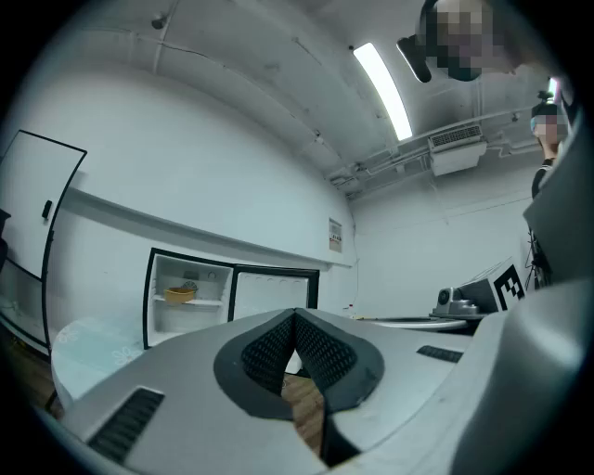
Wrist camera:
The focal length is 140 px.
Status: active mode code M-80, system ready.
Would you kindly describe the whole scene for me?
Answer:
A wide, round-edged view looks over a grey gripper with black textured fingers into a white room. A small white unit with a dark frame stands open, with a yellowish item on its shelf, and a bright strip light hangs from the ceiling beside pipes and a vent unit. People with blurred faces are partly visible on the right, near a black and white square marker.
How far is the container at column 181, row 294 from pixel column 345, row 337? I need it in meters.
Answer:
It comes to 0.73 meters.
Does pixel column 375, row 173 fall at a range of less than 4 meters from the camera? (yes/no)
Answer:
Yes.
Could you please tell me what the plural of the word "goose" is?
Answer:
The plural of "goose" is "geese".
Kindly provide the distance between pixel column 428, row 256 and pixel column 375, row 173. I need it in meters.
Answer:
That's roughly 1.80 meters.
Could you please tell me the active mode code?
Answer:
The active mode code is M-80.
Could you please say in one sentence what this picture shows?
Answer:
This is a fisheye view past a grey gripper with dark textured fingers, looking into a white-walled room with an open white cabinet or small fridge and people at the right edge.
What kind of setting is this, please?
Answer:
An indoor room with white walls
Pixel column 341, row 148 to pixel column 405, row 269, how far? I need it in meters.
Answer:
Around 2.36 meters, point to point.
